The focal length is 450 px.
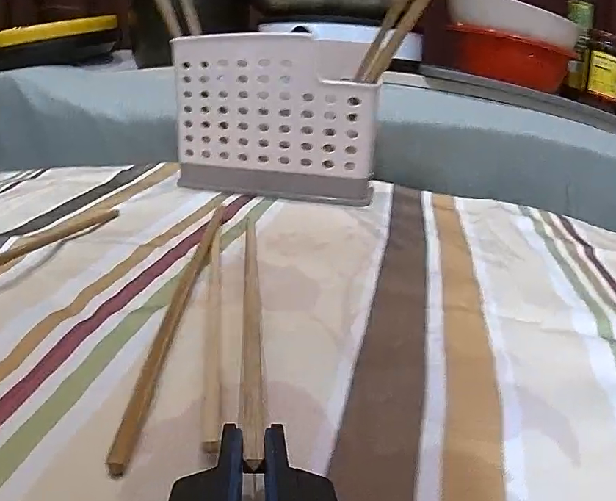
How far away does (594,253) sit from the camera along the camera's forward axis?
35.2cm

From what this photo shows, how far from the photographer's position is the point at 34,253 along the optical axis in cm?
27.5

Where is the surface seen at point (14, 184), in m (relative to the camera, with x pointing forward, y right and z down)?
(0.460, -0.347, -0.094)

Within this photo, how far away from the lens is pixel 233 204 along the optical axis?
1.251 feet

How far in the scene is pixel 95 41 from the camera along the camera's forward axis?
2.478ft

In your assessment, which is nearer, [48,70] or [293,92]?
[293,92]

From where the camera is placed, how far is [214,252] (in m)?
0.28

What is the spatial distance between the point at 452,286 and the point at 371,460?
15.0 centimetres

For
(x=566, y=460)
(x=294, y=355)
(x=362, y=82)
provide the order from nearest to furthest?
(x=566, y=460)
(x=294, y=355)
(x=362, y=82)

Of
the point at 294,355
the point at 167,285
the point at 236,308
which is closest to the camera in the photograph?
the point at 294,355

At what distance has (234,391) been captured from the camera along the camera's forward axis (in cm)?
16.5

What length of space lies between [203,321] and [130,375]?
0.05 metres

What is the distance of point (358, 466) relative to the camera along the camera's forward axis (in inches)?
5.38

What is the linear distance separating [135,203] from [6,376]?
243 mm

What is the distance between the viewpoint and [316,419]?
15.6cm

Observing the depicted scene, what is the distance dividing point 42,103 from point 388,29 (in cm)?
56.3

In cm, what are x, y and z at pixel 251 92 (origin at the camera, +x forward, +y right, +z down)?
(37.7, -4.6, -13.9)

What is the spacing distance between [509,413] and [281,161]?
29.4 cm

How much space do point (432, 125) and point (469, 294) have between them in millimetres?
310

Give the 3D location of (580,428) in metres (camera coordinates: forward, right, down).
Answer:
(0.155, 0.118, 0.068)

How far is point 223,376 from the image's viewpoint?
174mm

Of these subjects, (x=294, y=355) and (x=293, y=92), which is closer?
(x=294, y=355)

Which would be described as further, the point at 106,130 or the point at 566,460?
the point at 106,130
